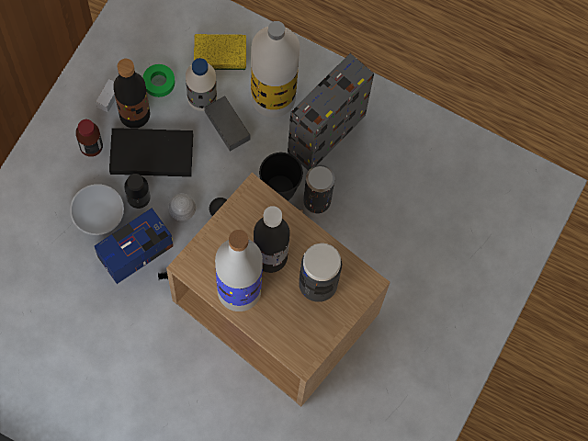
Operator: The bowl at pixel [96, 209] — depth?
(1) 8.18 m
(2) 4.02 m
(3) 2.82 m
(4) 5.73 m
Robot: 3
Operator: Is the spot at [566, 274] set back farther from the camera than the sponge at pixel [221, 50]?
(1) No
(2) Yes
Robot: 2
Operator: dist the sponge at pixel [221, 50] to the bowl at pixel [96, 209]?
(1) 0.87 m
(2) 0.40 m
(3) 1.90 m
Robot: 2
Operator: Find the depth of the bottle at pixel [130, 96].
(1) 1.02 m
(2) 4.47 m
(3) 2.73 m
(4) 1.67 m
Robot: 3
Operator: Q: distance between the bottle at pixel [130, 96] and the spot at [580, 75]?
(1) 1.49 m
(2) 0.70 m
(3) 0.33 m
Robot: 1
